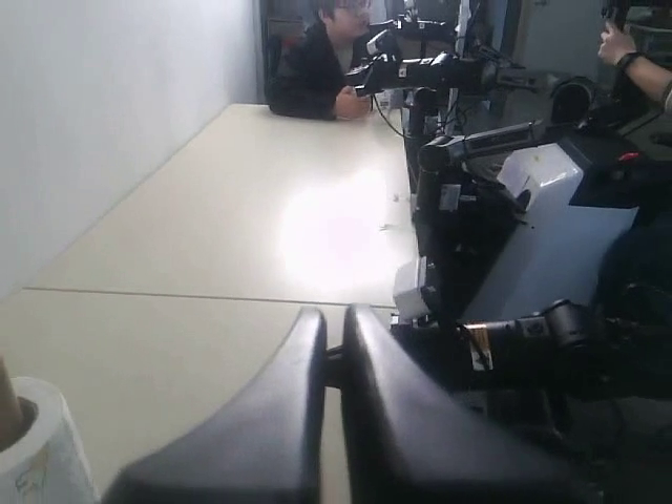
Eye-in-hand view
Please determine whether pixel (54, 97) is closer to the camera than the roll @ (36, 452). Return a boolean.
False

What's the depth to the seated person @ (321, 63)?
6.4 ft.

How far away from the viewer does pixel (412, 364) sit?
0.3 ft.

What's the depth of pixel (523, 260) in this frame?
4.3 ft.

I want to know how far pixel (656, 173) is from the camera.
3.9 ft.

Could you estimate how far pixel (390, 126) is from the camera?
5.8 ft.

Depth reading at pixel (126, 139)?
4.0 ft.

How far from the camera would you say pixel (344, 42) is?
6.8 ft.

